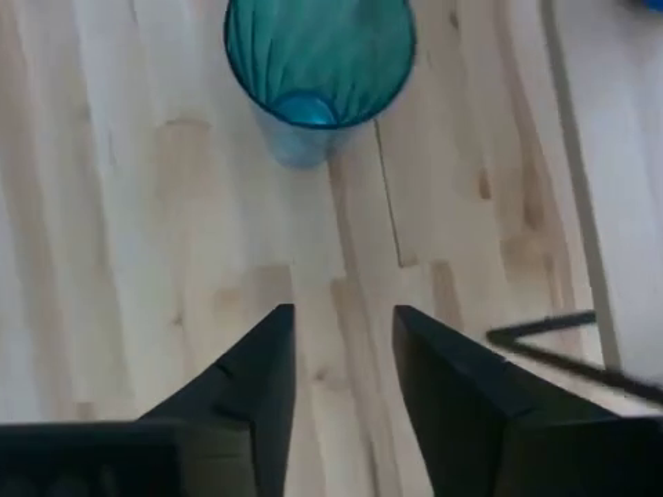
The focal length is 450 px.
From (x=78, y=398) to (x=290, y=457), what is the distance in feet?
0.558

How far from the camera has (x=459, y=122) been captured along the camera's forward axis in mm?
378

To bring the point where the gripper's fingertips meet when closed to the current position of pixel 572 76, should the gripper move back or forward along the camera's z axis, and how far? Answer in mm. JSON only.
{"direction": "forward", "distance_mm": 122}

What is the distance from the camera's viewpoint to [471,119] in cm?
37.9

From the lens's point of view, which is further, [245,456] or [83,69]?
[83,69]

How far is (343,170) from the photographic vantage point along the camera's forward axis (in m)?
0.365

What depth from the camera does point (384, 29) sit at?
0.758 feet

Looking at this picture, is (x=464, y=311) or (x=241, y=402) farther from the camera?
(x=464, y=311)

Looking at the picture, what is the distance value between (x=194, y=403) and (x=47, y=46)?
15.33 inches

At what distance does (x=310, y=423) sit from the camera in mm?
355

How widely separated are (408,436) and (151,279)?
0.785ft

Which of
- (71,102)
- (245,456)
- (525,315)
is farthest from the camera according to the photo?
(525,315)

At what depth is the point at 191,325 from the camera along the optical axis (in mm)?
346

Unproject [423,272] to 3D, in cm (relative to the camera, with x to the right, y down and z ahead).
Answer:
(7.4, 2.0, 37.0)

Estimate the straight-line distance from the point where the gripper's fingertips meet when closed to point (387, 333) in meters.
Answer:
0.263

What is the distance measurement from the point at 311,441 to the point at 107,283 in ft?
0.661

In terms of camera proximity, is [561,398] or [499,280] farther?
[499,280]

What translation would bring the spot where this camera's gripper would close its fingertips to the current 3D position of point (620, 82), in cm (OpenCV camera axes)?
(14.2, -10.4, 12.5)

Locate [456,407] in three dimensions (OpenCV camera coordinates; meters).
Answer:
(0.021, 0.026, 0.075)

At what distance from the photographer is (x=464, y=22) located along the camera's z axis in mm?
382

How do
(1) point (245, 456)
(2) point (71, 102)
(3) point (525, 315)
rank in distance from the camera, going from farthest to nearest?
(3) point (525, 315) > (2) point (71, 102) > (1) point (245, 456)

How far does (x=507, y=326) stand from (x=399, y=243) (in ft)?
0.371

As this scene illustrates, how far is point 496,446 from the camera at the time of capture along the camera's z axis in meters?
0.064

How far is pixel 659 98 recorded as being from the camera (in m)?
0.237

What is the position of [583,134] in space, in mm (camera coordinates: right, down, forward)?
(127, -58, 232)

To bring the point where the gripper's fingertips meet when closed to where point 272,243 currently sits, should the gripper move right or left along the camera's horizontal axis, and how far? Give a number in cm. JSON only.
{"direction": "left", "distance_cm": 5.3}

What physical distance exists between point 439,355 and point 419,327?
13mm
